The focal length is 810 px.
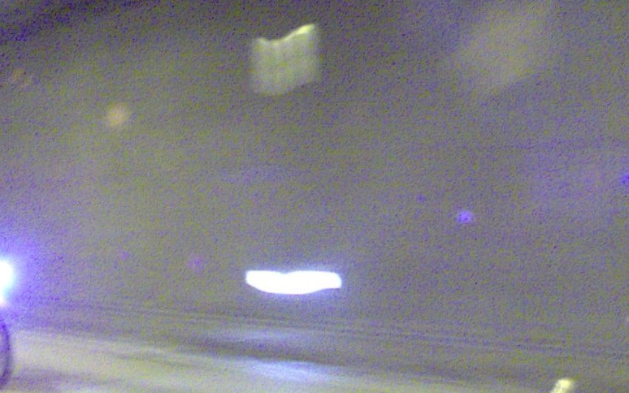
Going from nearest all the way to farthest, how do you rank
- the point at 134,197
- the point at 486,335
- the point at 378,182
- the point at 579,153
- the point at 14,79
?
the point at 579,153 → the point at 486,335 → the point at 378,182 → the point at 134,197 → the point at 14,79

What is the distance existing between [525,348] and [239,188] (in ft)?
14.1

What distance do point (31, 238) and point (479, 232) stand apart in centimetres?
853

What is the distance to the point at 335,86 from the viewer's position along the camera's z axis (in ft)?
32.4

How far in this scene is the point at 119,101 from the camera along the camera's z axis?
40.9ft

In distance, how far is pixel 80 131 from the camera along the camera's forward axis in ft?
42.8

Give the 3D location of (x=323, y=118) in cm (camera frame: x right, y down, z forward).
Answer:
(10, -93, 1003)

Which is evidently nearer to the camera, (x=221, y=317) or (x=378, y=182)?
(x=378, y=182)

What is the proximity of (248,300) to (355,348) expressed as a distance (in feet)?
6.66

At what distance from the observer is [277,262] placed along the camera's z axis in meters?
10.5

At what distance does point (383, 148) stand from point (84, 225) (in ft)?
19.0

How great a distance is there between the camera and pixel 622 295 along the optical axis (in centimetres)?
791

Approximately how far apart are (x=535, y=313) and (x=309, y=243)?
2978 mm

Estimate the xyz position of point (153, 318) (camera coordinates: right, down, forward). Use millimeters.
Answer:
(-2421, 1785, 12023)

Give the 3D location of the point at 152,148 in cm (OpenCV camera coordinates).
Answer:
(-243, -69, 1199)

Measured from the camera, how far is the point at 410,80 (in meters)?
9.28

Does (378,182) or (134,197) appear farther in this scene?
(134,197)

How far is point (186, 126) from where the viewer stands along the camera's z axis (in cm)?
1153

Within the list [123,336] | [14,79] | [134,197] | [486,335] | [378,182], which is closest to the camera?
[486,335]

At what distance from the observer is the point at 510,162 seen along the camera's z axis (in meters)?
8.50

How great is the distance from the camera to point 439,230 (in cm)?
909

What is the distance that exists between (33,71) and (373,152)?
7.18 m

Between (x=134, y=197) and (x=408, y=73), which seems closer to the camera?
(x=408, y=73)
